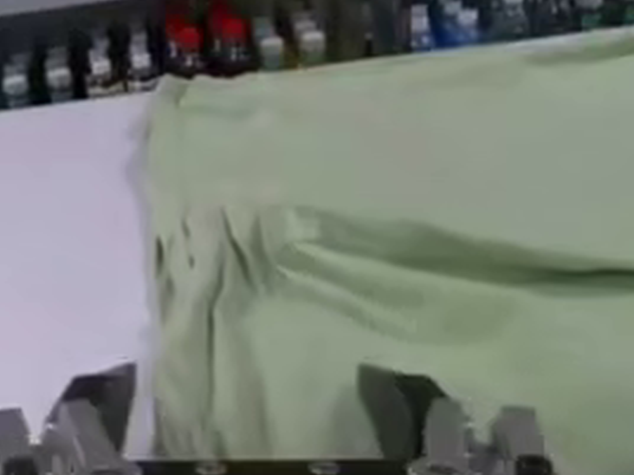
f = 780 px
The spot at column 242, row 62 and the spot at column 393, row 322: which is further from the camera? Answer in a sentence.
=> Of the spot at column 242, row 62 and the spot at column 393, row 322, the more remote from the camera is the spot at column 242, row 62.
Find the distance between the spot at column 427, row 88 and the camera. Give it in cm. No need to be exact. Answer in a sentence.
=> The camera sees the spot at column 427, row 88 at a depth of 43 centimeters.
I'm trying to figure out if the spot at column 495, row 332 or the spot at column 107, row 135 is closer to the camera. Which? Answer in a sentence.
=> Comparing the spot at column 495, row 332 with the spot at column 107, row 135, the nearer to the camera is the spot at column 495, row 332.
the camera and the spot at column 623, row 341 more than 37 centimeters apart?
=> no
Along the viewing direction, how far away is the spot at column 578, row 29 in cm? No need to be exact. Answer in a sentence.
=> Along the camera's viewing axis, the spot at column 578, row 29 is 137 centimeters out.
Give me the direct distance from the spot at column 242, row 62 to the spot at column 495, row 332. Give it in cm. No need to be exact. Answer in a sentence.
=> Taking depth into account, the spot at column 242, row 62 and the spot at column 495, row 332 are 106 centimeters apart.
